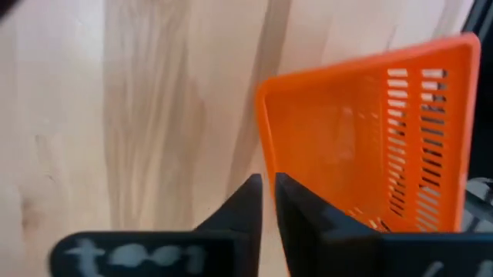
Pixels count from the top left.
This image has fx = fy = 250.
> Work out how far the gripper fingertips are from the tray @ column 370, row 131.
12.3 cm
